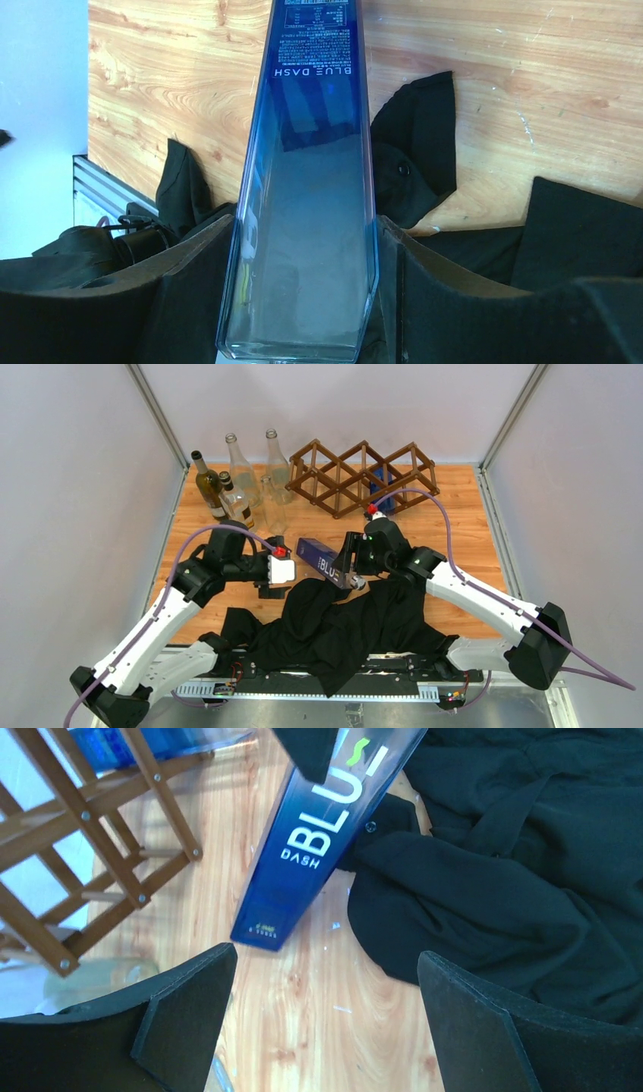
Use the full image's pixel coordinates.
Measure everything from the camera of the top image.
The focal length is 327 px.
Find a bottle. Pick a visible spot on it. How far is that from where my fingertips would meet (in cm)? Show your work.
Where the fingertips would meet: pixel (305, 223), depth ≈ 14.9 cm
Bottle: pixel (311, 174), depth ≈ 14.4 cm
Forward = object depth − fingertip depth = 14.4 − 14.9 = -0.5 cm
Right of the fingertips ≈ 0.3 cm
Down from the fingertips ≈ -2.2 cm
Distance = √(forward² + right² + down²) = √((-0.5)² + 0.3² + (-2.2)²) = 2.3 cm
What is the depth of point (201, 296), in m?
0.101
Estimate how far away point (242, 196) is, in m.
0.142
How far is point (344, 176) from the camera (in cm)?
14.4
